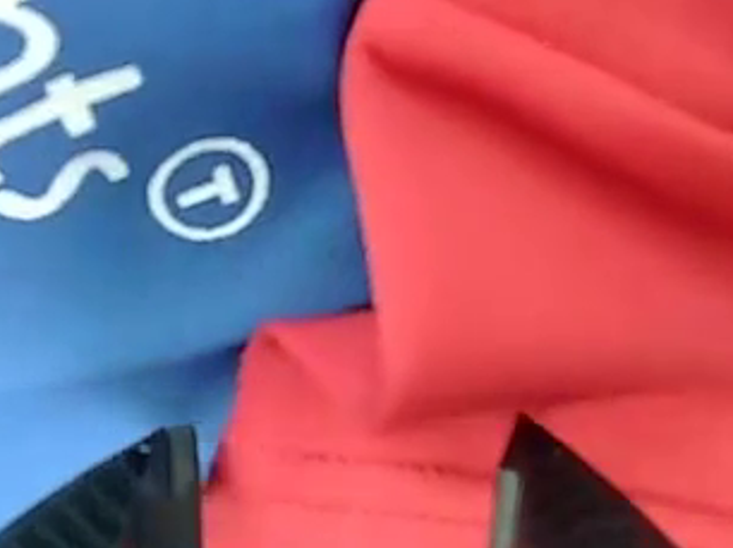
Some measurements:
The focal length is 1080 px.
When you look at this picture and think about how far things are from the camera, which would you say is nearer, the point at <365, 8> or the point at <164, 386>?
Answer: the point at <365, 8>
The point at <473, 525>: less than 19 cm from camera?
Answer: yes
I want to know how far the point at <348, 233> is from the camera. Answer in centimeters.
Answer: 12.7 cm
